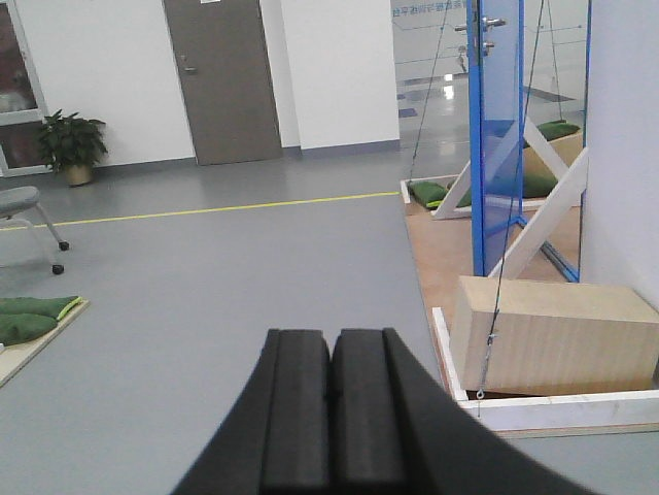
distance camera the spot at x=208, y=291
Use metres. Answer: 2.45 m
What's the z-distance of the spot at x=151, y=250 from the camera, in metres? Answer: 3.13 m
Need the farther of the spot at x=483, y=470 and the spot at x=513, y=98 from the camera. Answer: the spot at x=513, y=98
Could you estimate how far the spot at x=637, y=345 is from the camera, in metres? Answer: 1.32 m
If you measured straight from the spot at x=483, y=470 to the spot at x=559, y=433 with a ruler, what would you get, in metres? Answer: 1.46 m
